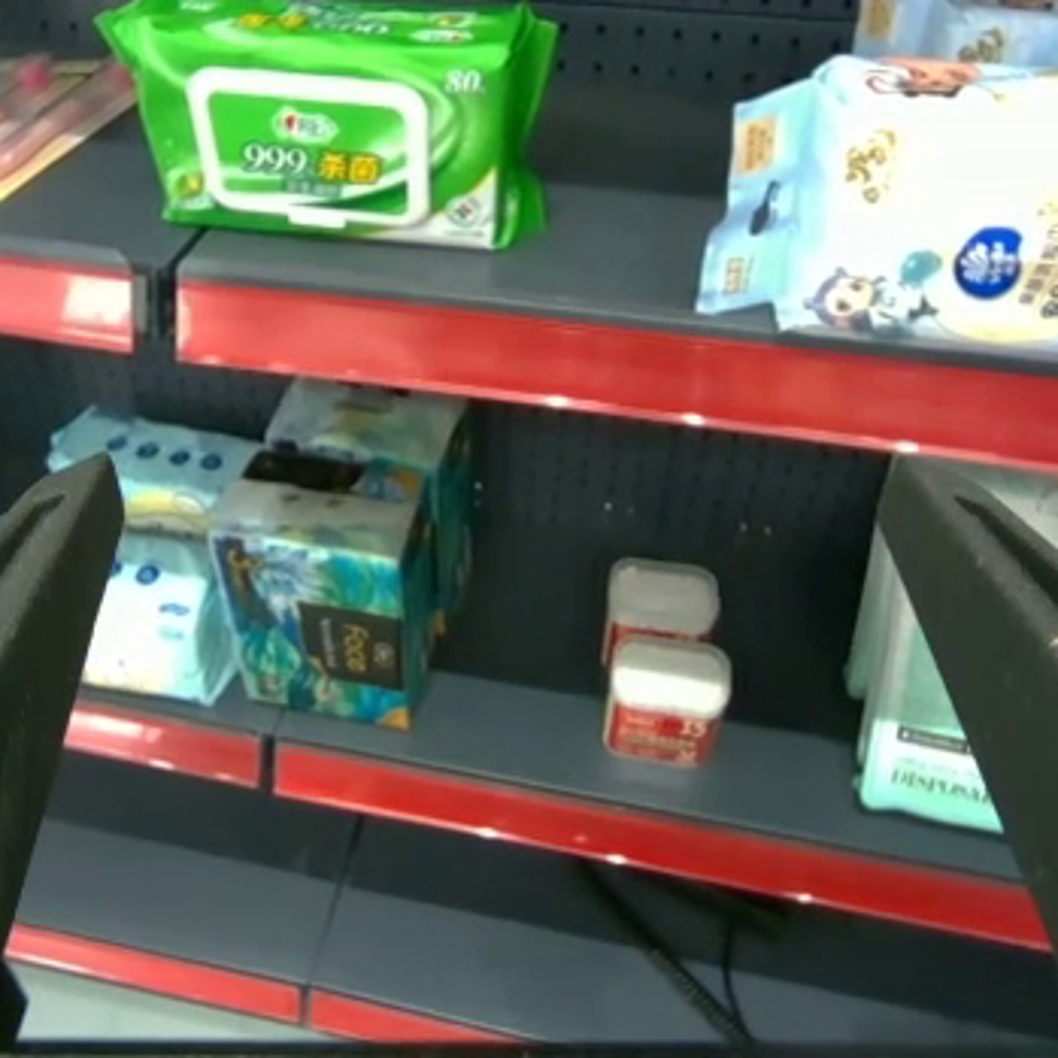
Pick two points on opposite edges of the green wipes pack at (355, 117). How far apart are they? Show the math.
Real size ≈ 18.5 cm
Edge pixels: (141, 103), (528, 129)
Size in pixels = √((528 - 141)² + (129 - 103)²) = 388 px
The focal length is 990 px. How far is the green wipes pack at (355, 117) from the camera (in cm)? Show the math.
Distance = focal length × real size / size in pixels = 990 × 18.5 / 388 = 47.2 cm
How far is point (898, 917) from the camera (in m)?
0.680
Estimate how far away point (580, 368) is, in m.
0.457
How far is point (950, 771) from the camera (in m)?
0.684
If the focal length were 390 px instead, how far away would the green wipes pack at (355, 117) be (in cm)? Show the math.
Distance = focal length × real size / size in pixels = 390 × 18.5 / 388 = 18.6 cm
